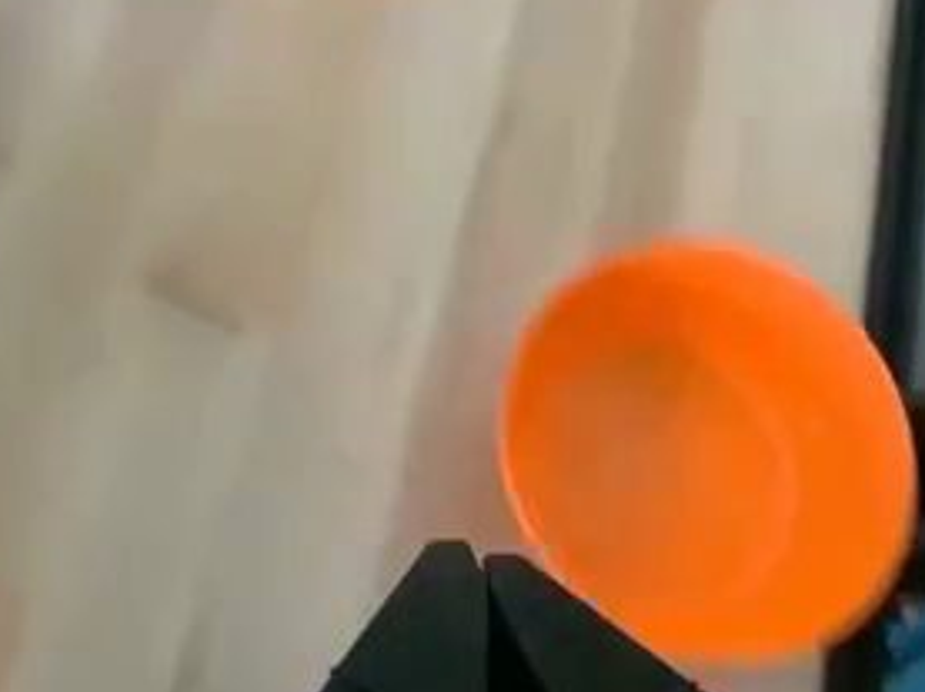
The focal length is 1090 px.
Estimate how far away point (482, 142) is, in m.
0.360
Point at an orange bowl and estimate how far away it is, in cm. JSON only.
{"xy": [706, 429], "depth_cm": 34.1}
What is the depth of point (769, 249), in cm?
36.7
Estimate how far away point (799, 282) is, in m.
0.309
